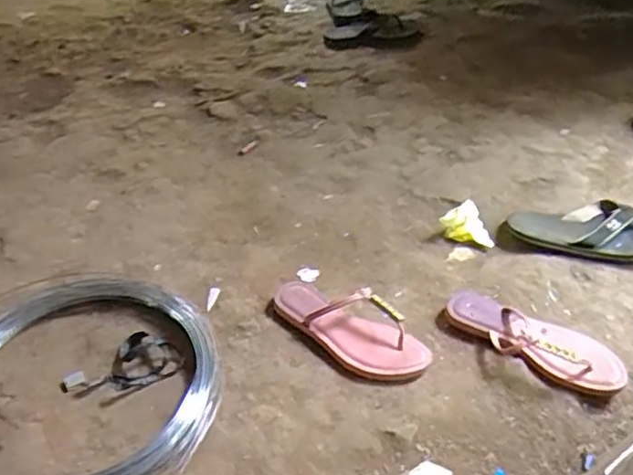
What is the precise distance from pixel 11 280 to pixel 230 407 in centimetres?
39.3

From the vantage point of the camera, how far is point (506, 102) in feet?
4.13

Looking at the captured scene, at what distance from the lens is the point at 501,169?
1094 mm

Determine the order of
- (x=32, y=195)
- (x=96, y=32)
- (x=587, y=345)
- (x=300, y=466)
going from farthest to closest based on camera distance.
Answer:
(x=96, y=32) → (x=32, y=195) → (x=587, y=345) → (x=300, y=466)

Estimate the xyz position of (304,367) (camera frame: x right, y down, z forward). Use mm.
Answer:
(-16, 166, 798)

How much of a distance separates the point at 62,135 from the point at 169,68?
0.32m

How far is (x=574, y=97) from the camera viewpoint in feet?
4.24

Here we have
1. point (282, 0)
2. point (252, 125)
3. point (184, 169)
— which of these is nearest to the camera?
point (184, 169)

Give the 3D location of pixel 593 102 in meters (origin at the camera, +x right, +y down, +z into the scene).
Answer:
(0.558, -0.273, 1.284)

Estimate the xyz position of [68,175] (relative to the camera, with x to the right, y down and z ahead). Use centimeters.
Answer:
(-45.8, -11.4, 113.2)

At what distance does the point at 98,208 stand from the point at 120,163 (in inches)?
4.70

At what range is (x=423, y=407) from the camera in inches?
29.30

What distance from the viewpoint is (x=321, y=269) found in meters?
0.94

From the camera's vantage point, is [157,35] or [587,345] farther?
[157,35]

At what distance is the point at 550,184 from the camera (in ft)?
3.50

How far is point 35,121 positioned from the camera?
122.6 centimetres

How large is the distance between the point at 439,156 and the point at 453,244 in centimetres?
23.0

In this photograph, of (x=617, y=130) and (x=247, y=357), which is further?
(x=617, y=130)

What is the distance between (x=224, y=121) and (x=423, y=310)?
586mm

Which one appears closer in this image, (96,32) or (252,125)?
(252,125)

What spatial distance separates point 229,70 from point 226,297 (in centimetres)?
77.6

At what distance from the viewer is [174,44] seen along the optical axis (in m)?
1.52

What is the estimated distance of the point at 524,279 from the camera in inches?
36.00
